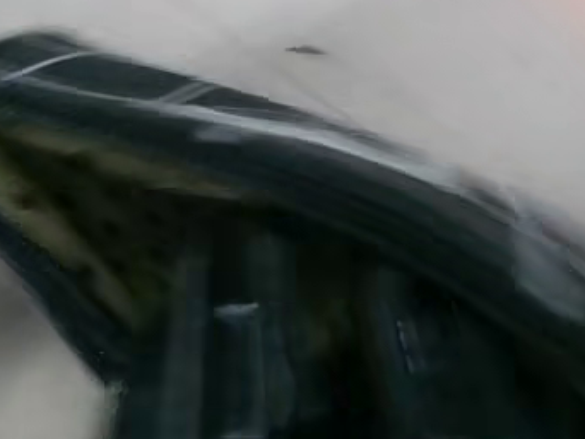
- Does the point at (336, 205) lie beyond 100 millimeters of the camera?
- nope
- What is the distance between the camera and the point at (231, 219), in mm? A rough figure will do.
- 76 millimeters
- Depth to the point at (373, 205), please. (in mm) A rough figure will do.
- 71 millimeters
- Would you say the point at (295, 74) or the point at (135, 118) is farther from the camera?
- the point at (295, 74)
